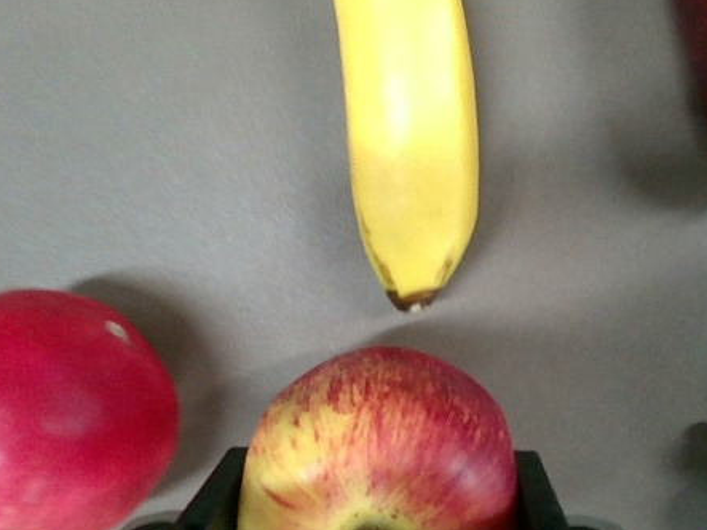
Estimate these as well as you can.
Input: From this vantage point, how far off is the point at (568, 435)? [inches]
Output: 7.7 in
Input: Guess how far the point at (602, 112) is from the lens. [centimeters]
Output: 18.4 cm
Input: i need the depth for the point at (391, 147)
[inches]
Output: 6.3 in
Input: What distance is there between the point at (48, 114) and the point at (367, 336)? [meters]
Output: 0.126 m
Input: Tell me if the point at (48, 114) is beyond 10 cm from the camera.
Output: yep
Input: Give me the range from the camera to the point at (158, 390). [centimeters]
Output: 18.1 cm
